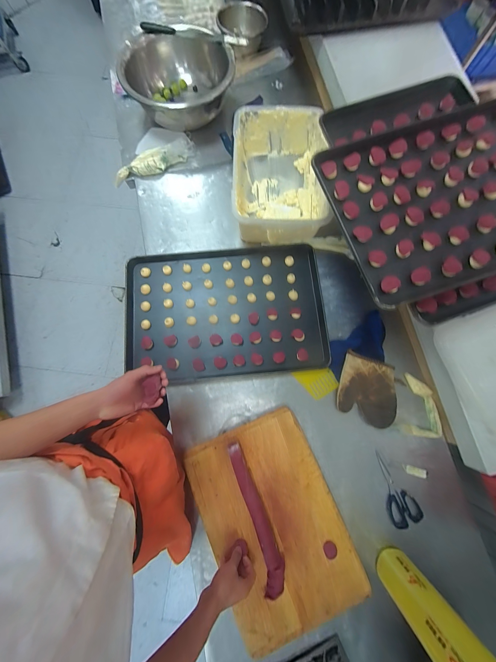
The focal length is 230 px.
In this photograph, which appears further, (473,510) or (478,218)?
(473,510)

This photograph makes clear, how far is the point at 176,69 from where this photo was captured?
2.850 feet

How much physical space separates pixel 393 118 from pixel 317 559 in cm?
113.3

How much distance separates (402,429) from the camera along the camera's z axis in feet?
2.055

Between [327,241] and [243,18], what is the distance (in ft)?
3.181

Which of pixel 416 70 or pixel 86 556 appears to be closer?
pixel 86 556

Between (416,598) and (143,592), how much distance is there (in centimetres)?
151.6

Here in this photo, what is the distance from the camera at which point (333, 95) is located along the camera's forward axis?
86.4cm

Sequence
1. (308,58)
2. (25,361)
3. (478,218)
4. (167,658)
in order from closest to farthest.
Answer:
(167,658), (478,218), (308,58), (25,361)

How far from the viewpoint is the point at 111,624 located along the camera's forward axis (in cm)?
23.6

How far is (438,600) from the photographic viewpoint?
460 millimetres

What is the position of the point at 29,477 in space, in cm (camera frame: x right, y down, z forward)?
(-28.1, 18.8, 29.3)

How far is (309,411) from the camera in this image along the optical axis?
66.4 cm

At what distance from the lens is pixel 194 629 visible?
404 millimetres

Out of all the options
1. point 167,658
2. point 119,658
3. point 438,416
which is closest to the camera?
point 119,658

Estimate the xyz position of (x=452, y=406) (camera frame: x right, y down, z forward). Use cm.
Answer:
(52.5, 19.5, 58.6)

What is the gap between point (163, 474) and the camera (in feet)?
1.638

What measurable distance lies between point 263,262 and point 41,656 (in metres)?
0.764

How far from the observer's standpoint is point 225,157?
32.74 inches

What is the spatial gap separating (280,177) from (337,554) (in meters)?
1.140

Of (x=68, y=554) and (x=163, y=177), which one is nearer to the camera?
(x=68, y=554)

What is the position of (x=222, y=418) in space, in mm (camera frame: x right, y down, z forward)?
(-72, 253, 657)

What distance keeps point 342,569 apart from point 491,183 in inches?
38.39
